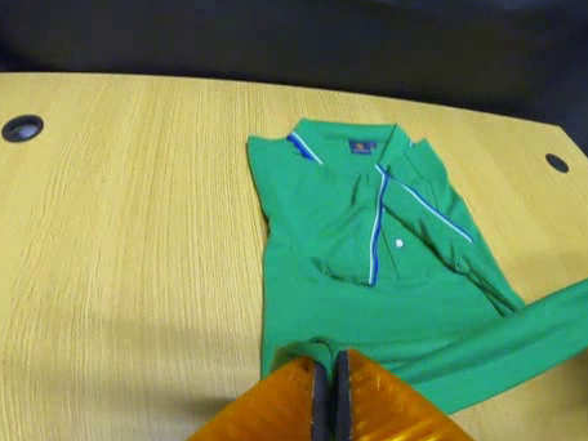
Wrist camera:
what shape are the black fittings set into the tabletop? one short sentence The black fittings are round.
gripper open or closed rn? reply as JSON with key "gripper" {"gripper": "closed"}
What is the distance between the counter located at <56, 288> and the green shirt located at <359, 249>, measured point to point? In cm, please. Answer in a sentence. The distance of the counter located at <56, 288> from the green shirt located at <359, 249> is about 26.1 centimeters.
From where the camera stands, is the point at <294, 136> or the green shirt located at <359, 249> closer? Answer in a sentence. Comparing the point at <294, 136> and the green shirt located at <359, 249>, the smaller distance from the camera belongs to the green shirt located at <359, 249>.
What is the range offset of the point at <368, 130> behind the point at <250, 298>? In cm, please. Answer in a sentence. The depth of the point at <368, 130> exceeds that of the point at <250, 298> by 19.0 centimeters.
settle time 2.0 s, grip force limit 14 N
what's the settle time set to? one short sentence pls The settle time is 2.0 s.
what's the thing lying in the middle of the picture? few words a green collared shirt
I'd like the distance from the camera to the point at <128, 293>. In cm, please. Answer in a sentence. Relative to the camera, the point at <128, 293> sits at a depth of 29.9 centimeters.
